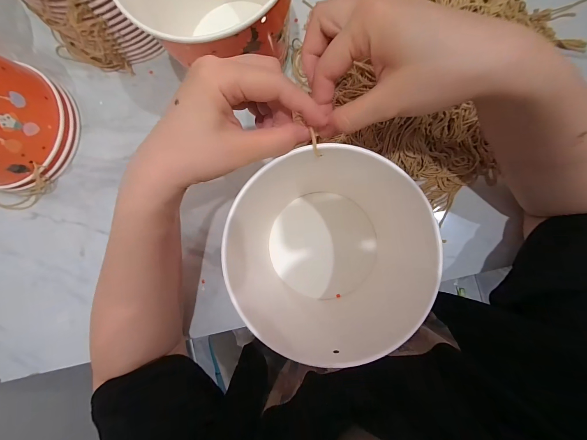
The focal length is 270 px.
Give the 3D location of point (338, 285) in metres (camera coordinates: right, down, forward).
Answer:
(0.056, 0.081, 0.328)

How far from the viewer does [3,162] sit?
0.991 ft

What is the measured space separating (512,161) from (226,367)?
0.44 meters

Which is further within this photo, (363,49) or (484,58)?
(363,49)

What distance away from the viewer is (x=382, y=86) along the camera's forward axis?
169 mm

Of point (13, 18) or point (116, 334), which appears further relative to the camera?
point (13, 18)

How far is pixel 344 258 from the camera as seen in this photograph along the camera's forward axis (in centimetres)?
33.4

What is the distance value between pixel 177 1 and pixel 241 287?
0.32 meters

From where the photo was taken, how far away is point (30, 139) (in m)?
0.31

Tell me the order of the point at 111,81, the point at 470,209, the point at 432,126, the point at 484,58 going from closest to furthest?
the point at 484,58 → the point at 432,126 → the point at 470,209 → the point at 111,81

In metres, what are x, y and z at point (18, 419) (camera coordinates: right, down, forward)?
(-0.430, 0.312, 0.419)

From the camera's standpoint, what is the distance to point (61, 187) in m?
0.36

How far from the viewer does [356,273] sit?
12.95 inches

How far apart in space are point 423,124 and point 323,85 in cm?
15.7

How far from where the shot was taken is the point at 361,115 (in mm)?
185

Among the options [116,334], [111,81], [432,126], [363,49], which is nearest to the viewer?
[363,49]

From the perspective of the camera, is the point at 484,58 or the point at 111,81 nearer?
the point at 484,58

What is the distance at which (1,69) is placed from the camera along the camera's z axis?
28.4 cm

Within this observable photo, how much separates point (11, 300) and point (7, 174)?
0.17 meters

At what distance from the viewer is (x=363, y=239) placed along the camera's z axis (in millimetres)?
331

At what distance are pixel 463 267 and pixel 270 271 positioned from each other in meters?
0.23

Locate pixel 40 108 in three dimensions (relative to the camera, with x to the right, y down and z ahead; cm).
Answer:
(-29.6, -13.1, 31.4)

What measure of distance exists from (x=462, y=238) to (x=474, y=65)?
241 millimetres
